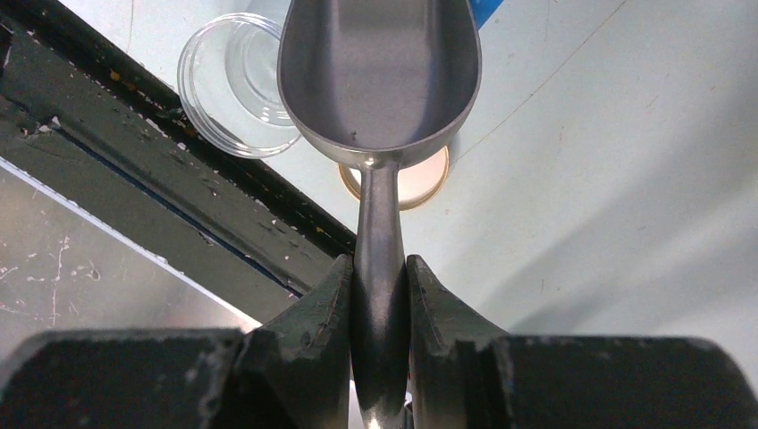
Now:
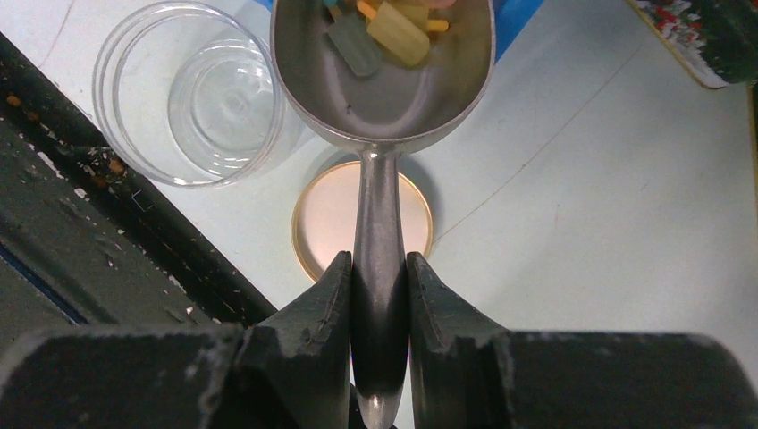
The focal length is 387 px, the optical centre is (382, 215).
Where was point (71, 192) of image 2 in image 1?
[175, 146]
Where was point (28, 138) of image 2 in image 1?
[136, 108]
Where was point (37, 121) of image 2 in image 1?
[135, 89]
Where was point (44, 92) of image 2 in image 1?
[132, 66]
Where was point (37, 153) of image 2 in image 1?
[145, 120]
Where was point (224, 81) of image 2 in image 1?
[266, 47]
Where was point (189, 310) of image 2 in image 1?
[273, 222]
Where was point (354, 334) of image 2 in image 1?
moved
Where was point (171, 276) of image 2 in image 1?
[256, 199]
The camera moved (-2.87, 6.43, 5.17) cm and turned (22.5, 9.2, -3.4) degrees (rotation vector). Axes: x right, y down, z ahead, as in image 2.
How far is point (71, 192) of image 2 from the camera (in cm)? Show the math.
Match in image 1: (175, 146)
Lens distortion: small
Without the rotation = (175, 146) rotated by (-22.5, -9.2, 3.4) degrees = (86, 285)
Disparity in y = 285 - 192 = 93 px
Pixels from centre = 285 - 215 = 70 px
Depth = (focal length · move down - pixels from centre · move ahead) / disparity = (387 · 6.43 - 70 · 5.17) / 93 = (2488.41 - 361.9) / 93 = 2126.51 / 93 = 22.9 cm
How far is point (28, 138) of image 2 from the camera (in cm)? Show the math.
Match in image 1: (136, 108)
Lens distortion: small
Without the rotation = (136, 108) rotated by (-22.5, -9.2, 3.4) degrees = (53, 242)
Disparity in y = 242 - 138 = 104 px
Pixels from centre = 242 - 215 = 27 px
Depth = (focal length · move down - pixels from centre · move ahead) / disparity = (387 · 6.43 - 27 · 5.17) / 104 = (2488.41 - 139.59) / 104 = 2348.82 / 104 = 22.6 cm
